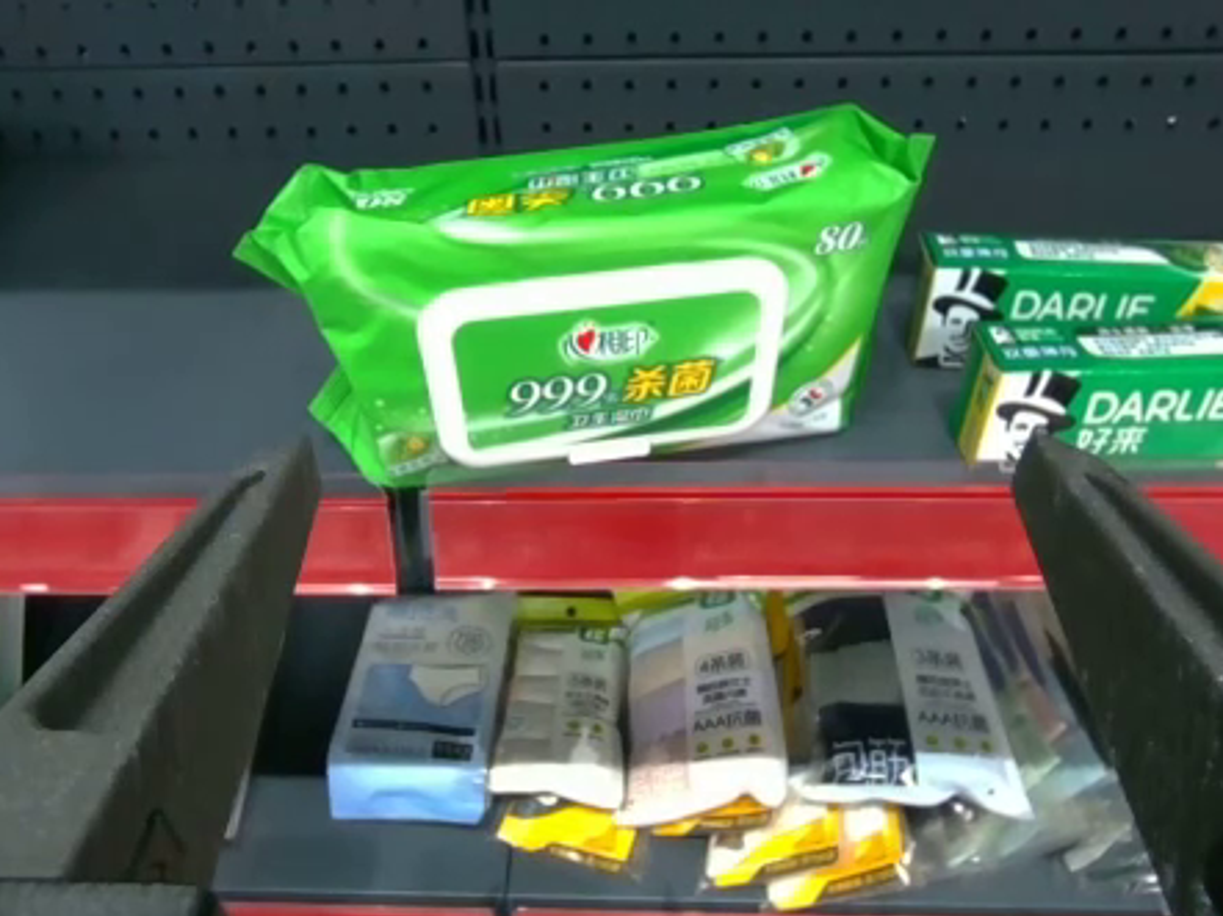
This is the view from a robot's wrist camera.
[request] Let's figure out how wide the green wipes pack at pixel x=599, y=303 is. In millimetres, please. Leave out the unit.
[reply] 110
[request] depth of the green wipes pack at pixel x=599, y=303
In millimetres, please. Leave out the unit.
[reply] 295
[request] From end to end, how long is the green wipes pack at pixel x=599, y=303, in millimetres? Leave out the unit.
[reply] 187
